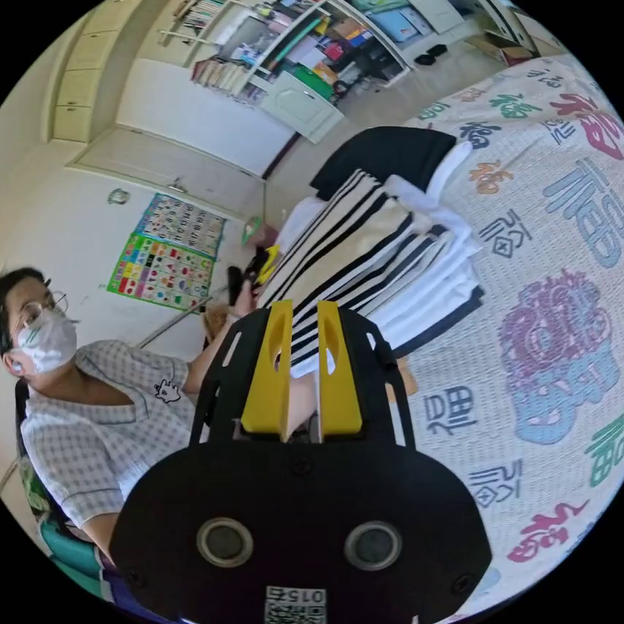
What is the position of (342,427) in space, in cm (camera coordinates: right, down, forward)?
(1.0, 3.7, 5.9)

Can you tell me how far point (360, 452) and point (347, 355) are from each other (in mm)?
41

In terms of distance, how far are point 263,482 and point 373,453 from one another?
0.030 meters

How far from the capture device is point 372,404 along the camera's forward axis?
65 millimetres

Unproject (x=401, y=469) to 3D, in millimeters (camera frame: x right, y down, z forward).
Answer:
(25, 43, 43)

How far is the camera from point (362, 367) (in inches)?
3.08

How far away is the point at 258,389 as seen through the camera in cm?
7.0

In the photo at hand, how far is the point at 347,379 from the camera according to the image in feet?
0.241

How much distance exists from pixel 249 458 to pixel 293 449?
0.012 meters

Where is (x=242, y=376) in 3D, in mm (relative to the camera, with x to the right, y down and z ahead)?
(-27, 25, 73)

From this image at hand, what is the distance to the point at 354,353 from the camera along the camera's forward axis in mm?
84

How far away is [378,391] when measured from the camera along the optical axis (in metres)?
0.070

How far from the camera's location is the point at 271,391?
0.069m

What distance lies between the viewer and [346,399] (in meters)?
0.067

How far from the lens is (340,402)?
0.066 meters

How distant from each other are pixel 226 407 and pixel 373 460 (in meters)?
0.050
